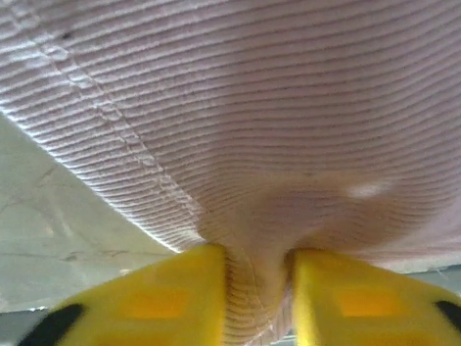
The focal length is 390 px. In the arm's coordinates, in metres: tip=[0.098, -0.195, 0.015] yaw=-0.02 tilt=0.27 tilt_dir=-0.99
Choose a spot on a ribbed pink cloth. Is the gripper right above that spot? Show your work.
Ribbed pink cloth: at (274, 67)
Going straight down, the gripper lands at: (258, 263)
Gap right in the image ≈ 0.002 m
Gap up in the image ≈ 0.056 m
Image right, in the arm's axes = (cos(yaw), sin(yaw)) = (cos(-0.02), sin(-0.02)) = (1.000, -0.020)
Image up, in the arm's axes = (-sin(yaw), cos(yaw)) = (0.020, 1.000)
Move = gap right × image right + gap up × image up = 0.002 × (1.000, -0.020) + 0.056 × (0.020, 1.000) = (0.003, 0.056) m
New position = tip + move = (0.098, -0.195) + (0.003, 0.056) = (0.101, -0.139) m
Distance to move = √(0.003² + 0.056²) = 0.056 m
Lined up (within 0.02 m)? 0.056 ≥ 0.02, so no
